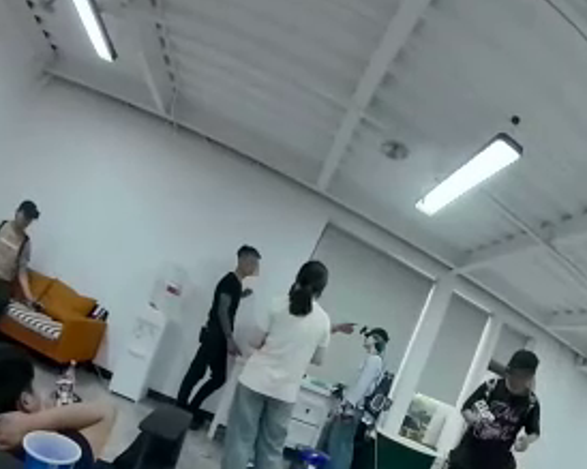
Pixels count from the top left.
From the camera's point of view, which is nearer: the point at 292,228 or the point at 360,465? point at 360,465
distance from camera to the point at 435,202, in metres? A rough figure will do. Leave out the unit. 2.5
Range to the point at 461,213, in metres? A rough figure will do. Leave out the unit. 3.0
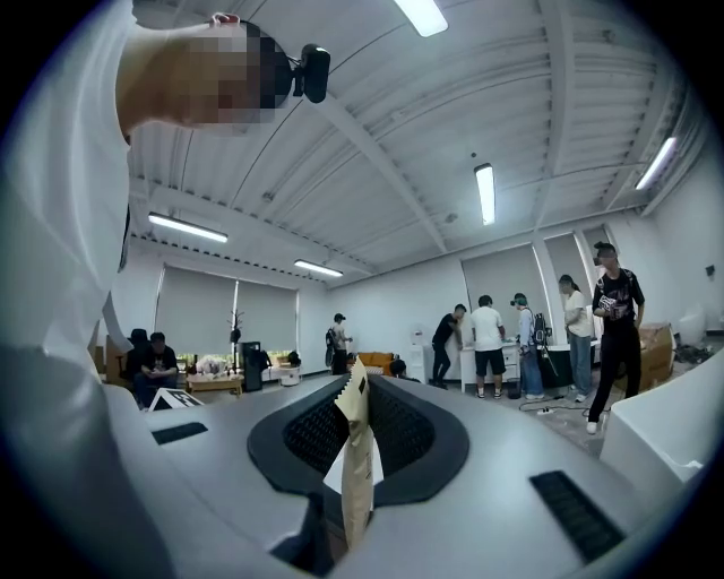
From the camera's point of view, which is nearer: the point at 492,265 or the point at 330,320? point at 492,265
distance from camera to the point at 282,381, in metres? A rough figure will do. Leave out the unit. 3.5
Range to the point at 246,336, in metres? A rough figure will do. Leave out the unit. 3.5
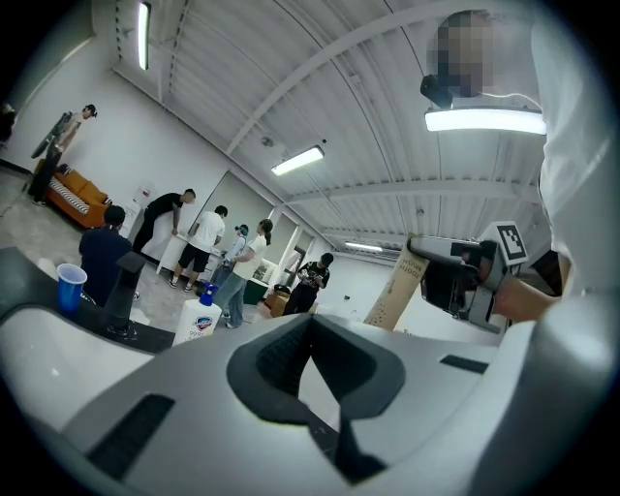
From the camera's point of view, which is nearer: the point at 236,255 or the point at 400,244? point at 236,255
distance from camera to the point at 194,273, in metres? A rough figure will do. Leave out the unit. 2.0
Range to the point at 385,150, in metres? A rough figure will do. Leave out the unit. 1.6
